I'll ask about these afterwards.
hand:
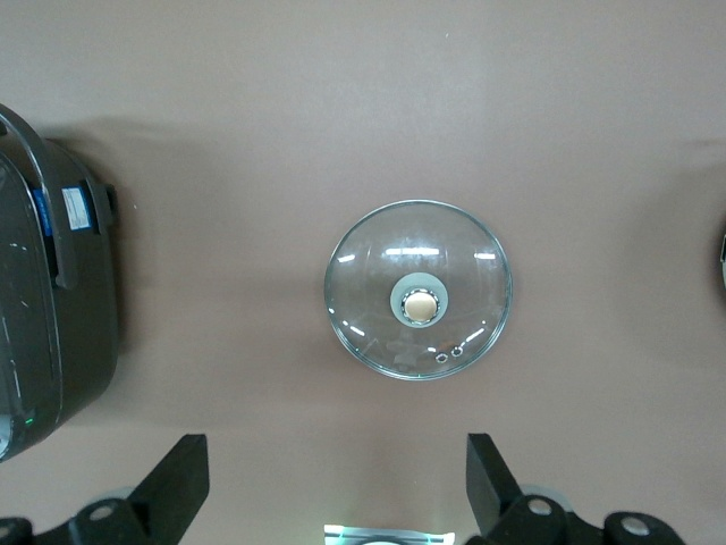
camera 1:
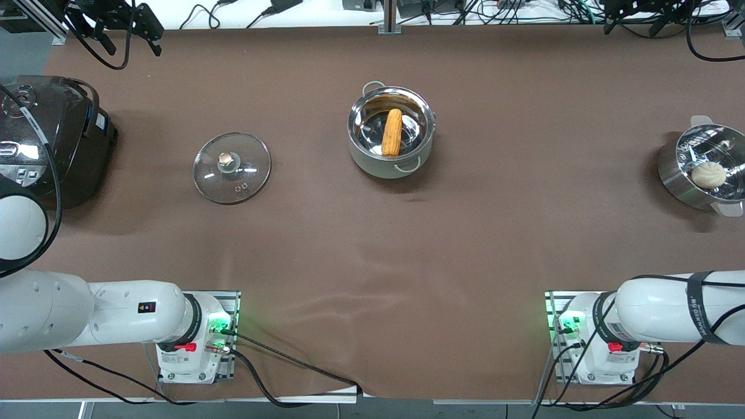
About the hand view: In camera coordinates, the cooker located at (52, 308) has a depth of 43.9 centimetres.
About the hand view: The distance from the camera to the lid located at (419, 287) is 55.2 centimetres.
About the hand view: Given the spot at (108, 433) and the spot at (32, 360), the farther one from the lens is the spot at (108, 433).
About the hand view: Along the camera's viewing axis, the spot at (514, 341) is 57.7 centimetres out.
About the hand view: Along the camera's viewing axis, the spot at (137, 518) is 10.4 centimetres out.
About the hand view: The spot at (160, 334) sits 60.4 centimetres from the camera.
